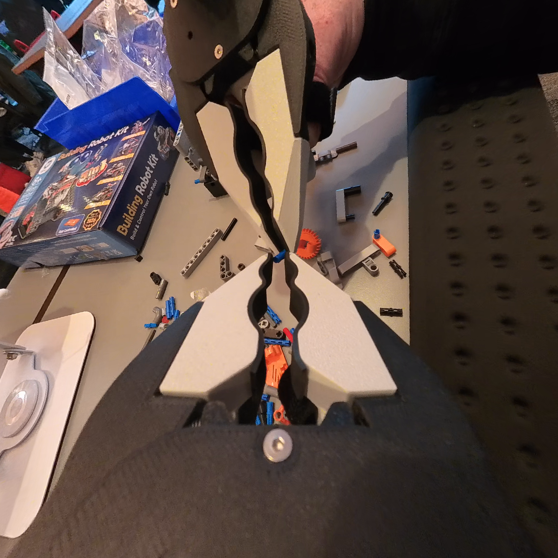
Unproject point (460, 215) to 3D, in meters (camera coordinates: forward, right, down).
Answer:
(0.175, 0.135, -0.047)

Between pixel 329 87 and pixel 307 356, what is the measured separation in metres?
0.18

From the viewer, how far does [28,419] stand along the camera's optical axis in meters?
0.28

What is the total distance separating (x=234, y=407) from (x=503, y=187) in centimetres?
22.9

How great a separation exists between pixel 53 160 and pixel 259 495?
0.67 metres

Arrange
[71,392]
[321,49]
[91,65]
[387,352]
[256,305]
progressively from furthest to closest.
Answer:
[91,65]
[71,392]
[321,49]
[256,305]
[387,352]

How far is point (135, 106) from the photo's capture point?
14.81 inches

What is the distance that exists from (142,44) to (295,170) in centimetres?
51.5

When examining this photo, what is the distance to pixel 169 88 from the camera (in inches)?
17.38

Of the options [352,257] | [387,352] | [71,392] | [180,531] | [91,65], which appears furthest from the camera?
[91,65]

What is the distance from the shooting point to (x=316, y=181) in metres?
0.27

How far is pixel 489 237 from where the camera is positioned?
16.2 centimetres

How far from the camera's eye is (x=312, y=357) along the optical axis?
7.2cm

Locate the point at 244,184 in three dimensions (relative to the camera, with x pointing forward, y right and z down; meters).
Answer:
(0.147, -0.021, -0.058)

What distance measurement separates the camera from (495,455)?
121mm

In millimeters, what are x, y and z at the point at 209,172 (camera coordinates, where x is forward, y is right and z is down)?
(300, -87, -133)

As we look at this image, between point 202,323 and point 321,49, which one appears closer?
point 202,323

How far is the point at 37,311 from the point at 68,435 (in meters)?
0.23

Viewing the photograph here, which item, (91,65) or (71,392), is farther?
(91,65)

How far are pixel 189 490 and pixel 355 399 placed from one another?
4.2 centimetres

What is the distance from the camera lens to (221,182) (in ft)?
0.51

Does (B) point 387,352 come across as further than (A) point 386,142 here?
No

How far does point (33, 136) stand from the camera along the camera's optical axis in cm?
325.5
